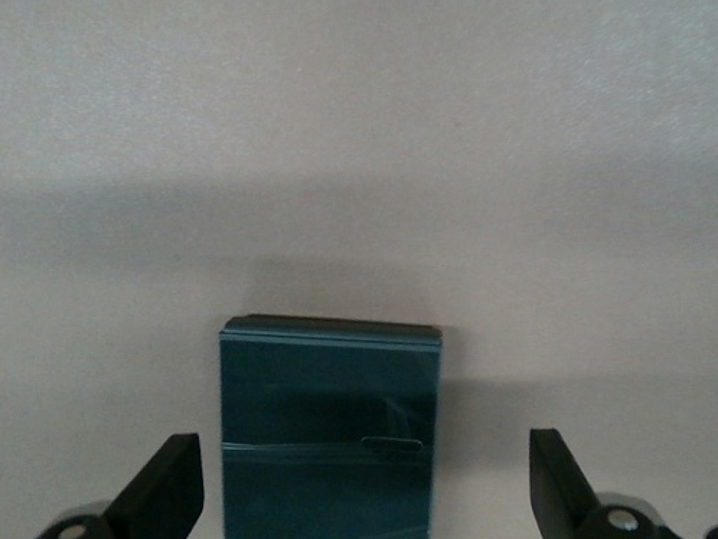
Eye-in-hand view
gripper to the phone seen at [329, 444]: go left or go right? left
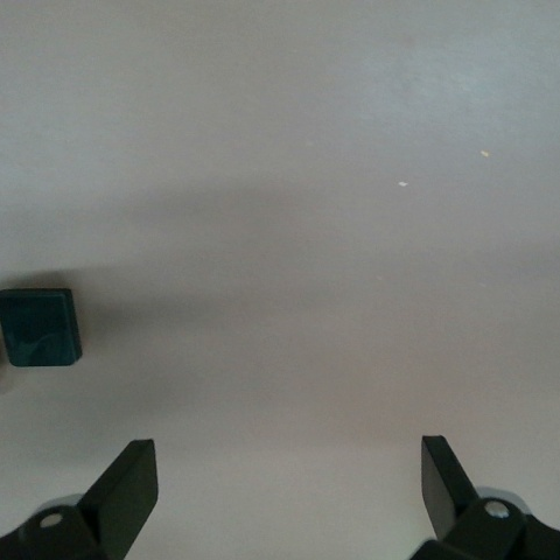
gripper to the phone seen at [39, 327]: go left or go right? left
